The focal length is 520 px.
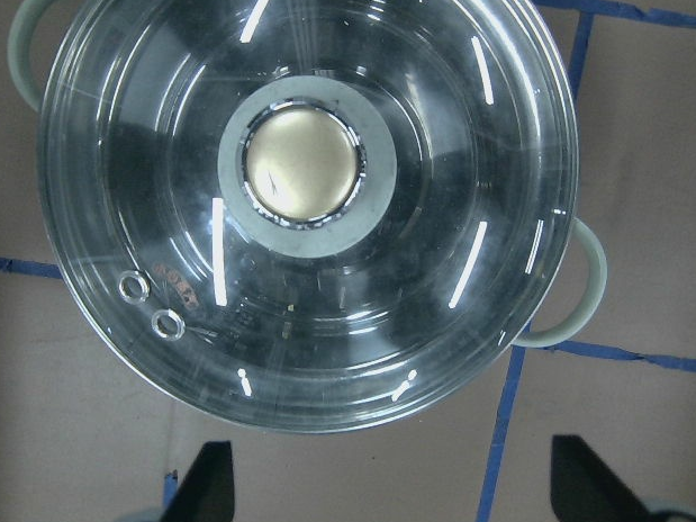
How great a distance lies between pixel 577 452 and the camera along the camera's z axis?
0.131 metres

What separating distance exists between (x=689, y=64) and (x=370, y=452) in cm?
36.1

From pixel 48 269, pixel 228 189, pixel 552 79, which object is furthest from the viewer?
pixel 48 269

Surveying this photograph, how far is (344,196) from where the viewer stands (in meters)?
0.179

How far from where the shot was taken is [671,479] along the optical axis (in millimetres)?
402

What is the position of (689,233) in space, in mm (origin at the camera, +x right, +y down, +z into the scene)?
(247, -20, 371)

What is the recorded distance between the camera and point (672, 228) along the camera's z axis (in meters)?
0.370

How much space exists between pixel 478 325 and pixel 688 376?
0.242 metres

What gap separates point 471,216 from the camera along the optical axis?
29.0 centimetres

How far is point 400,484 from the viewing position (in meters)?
0.405

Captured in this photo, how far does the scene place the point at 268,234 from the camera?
203mm

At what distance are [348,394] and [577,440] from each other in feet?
0.451

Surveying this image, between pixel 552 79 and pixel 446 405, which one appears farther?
pixel 446 405

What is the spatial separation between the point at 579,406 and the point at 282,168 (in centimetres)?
32.6

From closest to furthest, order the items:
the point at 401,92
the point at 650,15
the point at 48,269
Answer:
1. the point at 401,92
2. the point at 650,15
3. the point at 48,269

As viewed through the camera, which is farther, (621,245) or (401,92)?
(621,245)

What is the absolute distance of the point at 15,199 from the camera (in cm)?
37.6

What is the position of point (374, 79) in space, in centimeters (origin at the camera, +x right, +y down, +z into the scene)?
(1.7, -11.2, 31.8)

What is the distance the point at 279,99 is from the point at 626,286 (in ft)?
0.993

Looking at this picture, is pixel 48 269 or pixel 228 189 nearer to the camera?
pixel 228 189

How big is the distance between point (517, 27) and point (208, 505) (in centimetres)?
22.4

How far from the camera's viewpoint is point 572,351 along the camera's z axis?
1.268ft

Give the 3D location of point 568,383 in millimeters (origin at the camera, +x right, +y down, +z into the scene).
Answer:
(166, 92, 390)
